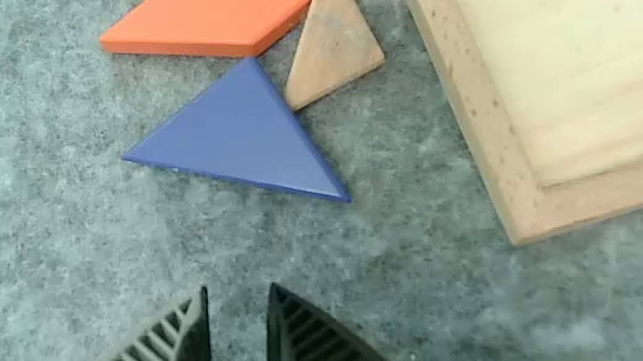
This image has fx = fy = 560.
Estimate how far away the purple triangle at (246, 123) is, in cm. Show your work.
Real size ~ 3.3 cm
Endpoints: (235, 181), (258, 63)
Size in pixels = sqrt((258 - 235)**2 + (181 - 63)**2) = 120 px
Distance from the camera = focal length * real size / size in pixels = 560 * 3.3 / 120 = 15.4 cm
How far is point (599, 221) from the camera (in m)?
0.145
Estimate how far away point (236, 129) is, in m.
0.155
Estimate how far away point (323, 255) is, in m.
0.154
